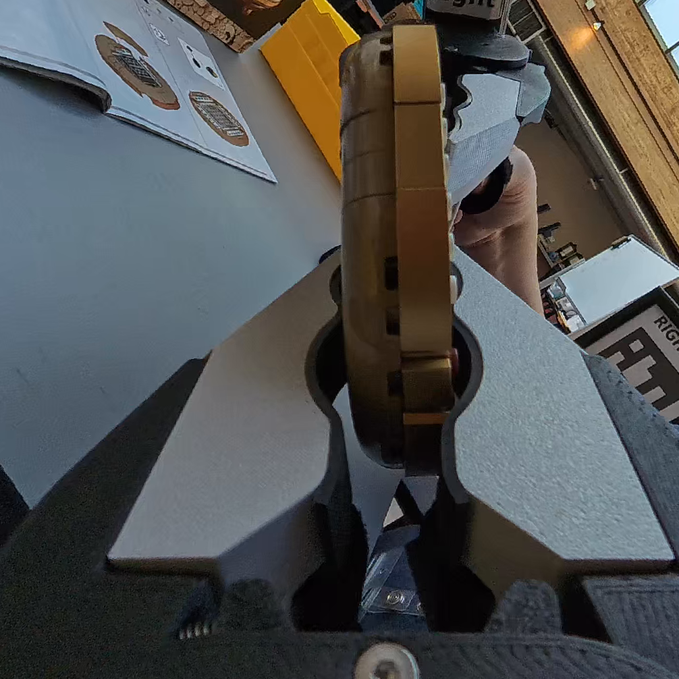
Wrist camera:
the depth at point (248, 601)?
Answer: Roughly 2.5 inches.
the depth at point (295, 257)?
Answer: Roughly 18.2 inches.
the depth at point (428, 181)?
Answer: Roughly 3.3 inches.
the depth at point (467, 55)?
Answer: Roughly 9.0 inches.
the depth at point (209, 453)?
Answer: Roughly 3.2 inches.
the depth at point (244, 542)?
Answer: Roughly 2.7 inches.
